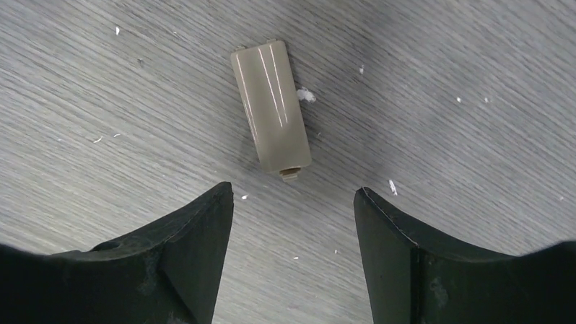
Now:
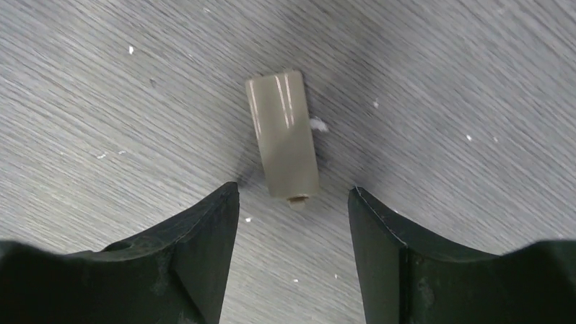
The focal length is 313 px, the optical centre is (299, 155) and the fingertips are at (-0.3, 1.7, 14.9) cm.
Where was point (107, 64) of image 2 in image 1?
[95, 47]
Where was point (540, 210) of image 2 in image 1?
[538, 171]
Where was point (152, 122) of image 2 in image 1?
[143, 102]
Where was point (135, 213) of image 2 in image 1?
[134, 196]
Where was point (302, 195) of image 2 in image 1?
[294, 167]
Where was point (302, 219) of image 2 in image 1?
[297, 194]
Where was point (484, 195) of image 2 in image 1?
[479, 159]
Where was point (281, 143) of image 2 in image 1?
[268, 115]
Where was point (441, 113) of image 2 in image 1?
[428, 76]
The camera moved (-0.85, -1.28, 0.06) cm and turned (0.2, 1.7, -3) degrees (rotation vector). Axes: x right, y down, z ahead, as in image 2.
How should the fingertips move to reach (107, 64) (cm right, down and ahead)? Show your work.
In image 1: (95, 47)
Lens distortion: small
Without the rotation = (95, 47) rotated by (-0.2, -1.7, 3) degrees = (88, 35)
Shift in y = 35 - 64 = -29 px
Pixels from centre = 35 - 155 = -120 px
Depth = (focal length * move down - pixels from centre * move ahead) / shift = (313 * (-1.28) - (-120) * 0.06) / (-29) = (-400.64 - (-7.2)) / (-29) = -393.44 / (-29) = 13.6 cm
Right of the camera = (x - centre x) * depth / focal length = (107 - 299) * 13.6 / 313 = -8.3 cm
Down from the camera = (y - centre y) * depth / focal length = (64 - 155) * 13.6 / 313 = -4.0 cm
Offset = (right, down, depth) - fingertips = (-8.3, -4.0, 13.6) - (-0.3, 1.7, 14.9) = (-8.0, -5.7, -1.3) cm
Between the fingers? no
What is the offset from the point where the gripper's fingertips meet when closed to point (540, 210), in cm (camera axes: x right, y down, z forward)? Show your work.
In image 1: (538, 171)
Lens distortion: small
Without the rotation = (538, 171) rotated by (-0.2, -1.7, 3) degrees = (523, 184)
Shift in y = 184 - 210 = -26 px
Pixels from centre = 184 - 155 = 29 px
Depth = (focal length * move down - pixels from centre * move ahead) / shift = (313 * (-1.28) - 29 * 0.06) / (-26) = (-400.64 - 1.74) / (-26) = -402.38 / (-26) = 15.5 cm
Right of the camera ≈ 12.1 cm
Down from the camera ≈ 2.8 cm
Offset = (right, down, depth) - fingertips = (12.1, 2.8, 15.5) - (-0.3, 1.7, 14.9) = (12.4, 1.1, 0.6) cm
Between the fingers? no
